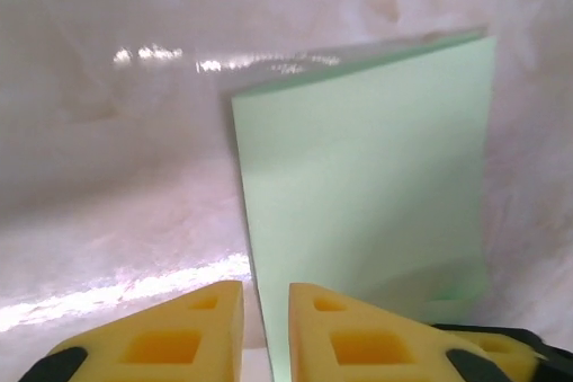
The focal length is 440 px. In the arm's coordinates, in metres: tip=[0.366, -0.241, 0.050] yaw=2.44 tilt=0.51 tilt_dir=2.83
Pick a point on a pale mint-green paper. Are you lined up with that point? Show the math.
Pale mint-green paper: pixel (363, 153)
Going straight down, the gripper lands at: (208, 231)
Error right in the picture ≈ 0.051 m
Error up in the picture ≈ 0.017 m
Picture right, in the arm's axes = (cos(yaw), sin(yaw)) = (cos(2.44), sin(2.44)) = (-0.764, 0.645)
Picture up, in the arm's axes = (-sin(yaw), cos(yaw)) = (-0.645, -0.764)
Move = error right × picture right + error up × picture up = 0.051 × (-0.764, 0.645) + 0.017 × (-0.645, -0.764) = (-0.050, 0.020) m
Goal = tip + move = (0.366, -0.241) + (-0.050, 0.020) = (0.316, -0.221) m
Length of the move = √((-0.050)² + 0.020²) = 0.054 m
Lined up (within 0.02 m)? 0.054 ≥ 0.02, so no
